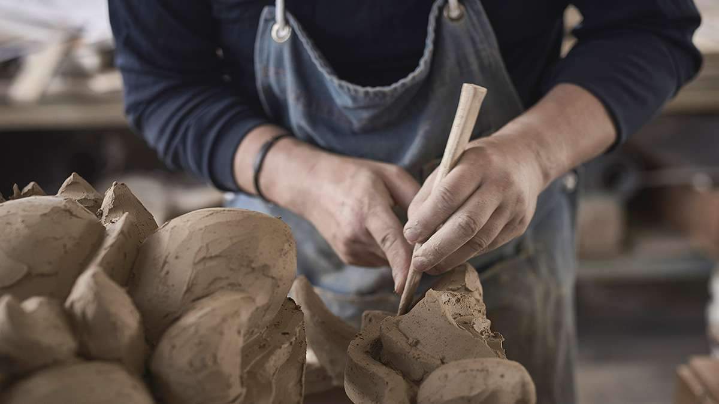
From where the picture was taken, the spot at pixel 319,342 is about 102.2 centimeters away.
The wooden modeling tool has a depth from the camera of 94.0 centimeters.
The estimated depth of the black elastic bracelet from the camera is 113.6 centimeters.
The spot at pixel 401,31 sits 113.9 centimeters from the camera.
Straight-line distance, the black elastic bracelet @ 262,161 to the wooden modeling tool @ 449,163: 27.2 centimeters.
